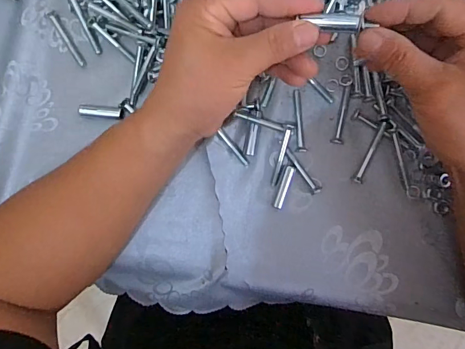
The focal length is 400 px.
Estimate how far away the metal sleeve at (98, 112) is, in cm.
36.0
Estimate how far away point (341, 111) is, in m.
0.345
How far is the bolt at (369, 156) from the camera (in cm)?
34.4
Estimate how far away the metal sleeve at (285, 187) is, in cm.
35.0
